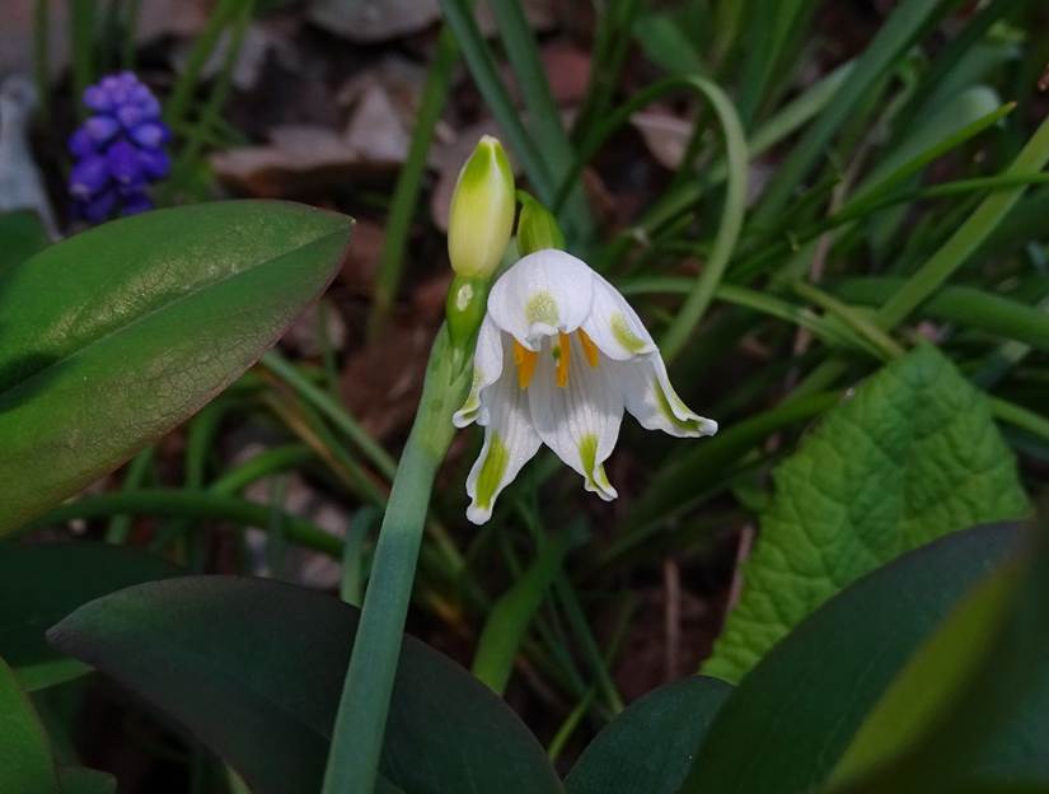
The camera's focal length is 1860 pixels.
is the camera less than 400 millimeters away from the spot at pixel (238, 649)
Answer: yes
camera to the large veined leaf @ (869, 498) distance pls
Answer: 262 millimeters
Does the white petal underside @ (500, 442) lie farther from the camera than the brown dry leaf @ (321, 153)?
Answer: no
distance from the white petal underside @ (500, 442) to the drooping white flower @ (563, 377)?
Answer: 12 millimeters
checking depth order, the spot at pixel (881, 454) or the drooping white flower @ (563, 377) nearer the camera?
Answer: the drooping white flower @ (563, 377)
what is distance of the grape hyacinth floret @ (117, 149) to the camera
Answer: 302 millimeters
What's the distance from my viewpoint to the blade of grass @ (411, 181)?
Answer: 314 millimeters
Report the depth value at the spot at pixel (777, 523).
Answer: 263 millimeters
